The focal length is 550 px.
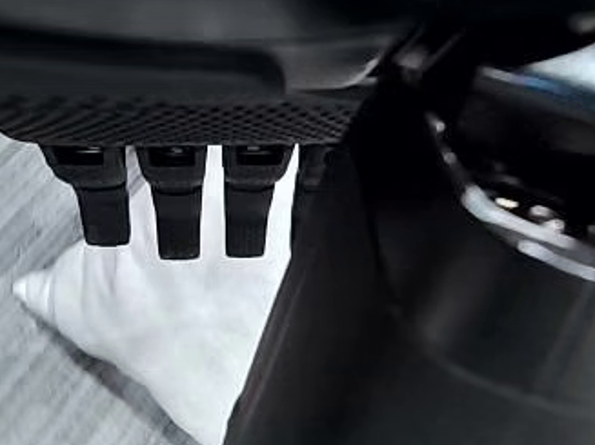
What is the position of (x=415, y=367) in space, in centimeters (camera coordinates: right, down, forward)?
(1.3, 1.6, 6.3)

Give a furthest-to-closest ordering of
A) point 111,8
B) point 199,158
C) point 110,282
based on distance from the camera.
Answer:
1. point 110,282
2. point 199,158
3. point 111,8

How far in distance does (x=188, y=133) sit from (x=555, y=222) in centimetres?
5.7

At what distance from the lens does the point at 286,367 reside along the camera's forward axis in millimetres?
78

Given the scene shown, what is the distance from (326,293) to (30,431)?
610mm

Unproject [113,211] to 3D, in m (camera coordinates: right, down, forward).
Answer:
(-0.055, -0.003, 0.160)

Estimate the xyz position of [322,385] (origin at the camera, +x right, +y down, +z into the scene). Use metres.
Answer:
(0.003, 0.021, 0.072)

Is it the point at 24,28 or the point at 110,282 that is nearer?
the point at 24,28

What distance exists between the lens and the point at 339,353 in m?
0.069

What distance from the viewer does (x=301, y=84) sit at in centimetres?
7.1

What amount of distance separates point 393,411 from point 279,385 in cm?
1.9

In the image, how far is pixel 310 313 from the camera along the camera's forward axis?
7.4 cm

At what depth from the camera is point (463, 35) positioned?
0.207ft

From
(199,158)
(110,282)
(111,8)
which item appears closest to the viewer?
(111,8)

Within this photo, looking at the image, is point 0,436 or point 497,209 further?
point 0,436

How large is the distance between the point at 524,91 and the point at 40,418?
24.92 inches

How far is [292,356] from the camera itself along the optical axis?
0.077m

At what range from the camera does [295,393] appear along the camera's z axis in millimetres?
76

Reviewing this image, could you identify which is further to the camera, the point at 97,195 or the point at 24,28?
the point at 97,195

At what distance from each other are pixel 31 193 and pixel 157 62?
0.625 metres

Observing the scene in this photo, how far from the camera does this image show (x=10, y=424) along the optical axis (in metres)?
0.556

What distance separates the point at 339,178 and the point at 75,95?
0.037m

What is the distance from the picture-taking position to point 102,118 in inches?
3.28
